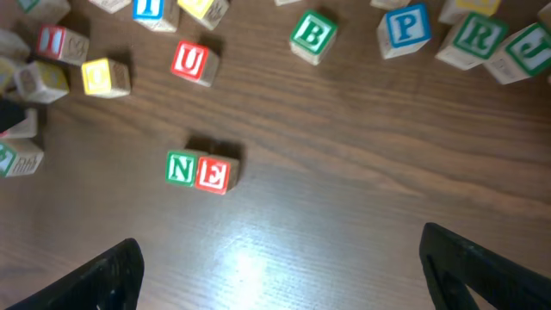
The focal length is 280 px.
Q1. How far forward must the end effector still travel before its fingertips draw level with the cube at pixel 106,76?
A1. Looks like 8.0 inches.

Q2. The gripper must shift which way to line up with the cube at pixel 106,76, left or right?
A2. It's left for the cube at pixel 106,76.

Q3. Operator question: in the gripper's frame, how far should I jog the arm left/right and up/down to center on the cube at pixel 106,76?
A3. The gripper should go 6.4 inches left and 1.1 inches up.

